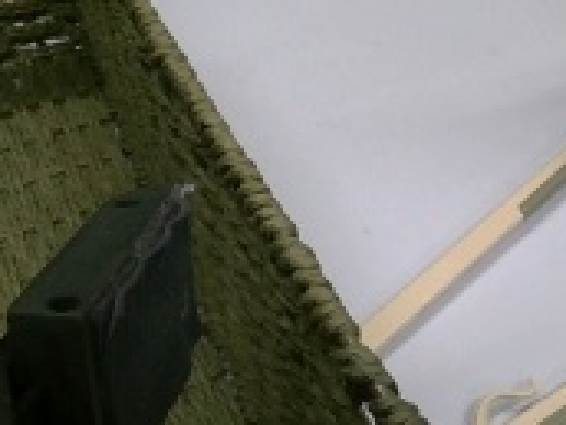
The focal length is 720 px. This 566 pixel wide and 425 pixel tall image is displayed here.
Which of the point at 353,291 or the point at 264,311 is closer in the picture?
the point at 264,311

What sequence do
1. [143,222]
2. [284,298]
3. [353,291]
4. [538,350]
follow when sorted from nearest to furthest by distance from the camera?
[143,222] → [284,298] → [538,350] → [353,291]

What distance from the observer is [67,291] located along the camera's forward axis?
3.08 inches

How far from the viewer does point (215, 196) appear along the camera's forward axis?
0.18m

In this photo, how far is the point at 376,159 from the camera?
0.33 meters

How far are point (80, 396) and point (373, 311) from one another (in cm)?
20.8

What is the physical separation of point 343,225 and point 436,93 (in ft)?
0.34

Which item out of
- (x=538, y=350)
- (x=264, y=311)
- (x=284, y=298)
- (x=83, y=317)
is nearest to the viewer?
(x=83, y=317)

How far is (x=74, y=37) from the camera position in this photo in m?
0.38

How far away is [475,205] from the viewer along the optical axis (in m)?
0.31

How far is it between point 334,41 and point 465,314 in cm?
18.9

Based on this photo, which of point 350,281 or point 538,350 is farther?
point 350,281

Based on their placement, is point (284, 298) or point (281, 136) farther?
point (281, 136)

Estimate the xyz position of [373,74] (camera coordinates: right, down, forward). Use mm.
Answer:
(48, -72, 375)

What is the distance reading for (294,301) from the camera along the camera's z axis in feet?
0.48

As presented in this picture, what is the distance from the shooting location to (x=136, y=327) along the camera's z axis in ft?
0.27

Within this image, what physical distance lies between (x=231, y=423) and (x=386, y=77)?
0.680 feet

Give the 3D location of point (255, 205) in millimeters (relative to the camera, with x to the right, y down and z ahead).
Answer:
(-5, -1, 153)

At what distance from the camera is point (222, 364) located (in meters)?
0.26

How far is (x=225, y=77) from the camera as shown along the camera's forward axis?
37.8cm

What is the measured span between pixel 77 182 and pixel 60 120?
1.75 inches

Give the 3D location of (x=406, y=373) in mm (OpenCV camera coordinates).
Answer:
(45, 58, 254)

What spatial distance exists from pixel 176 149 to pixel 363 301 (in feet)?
0.34
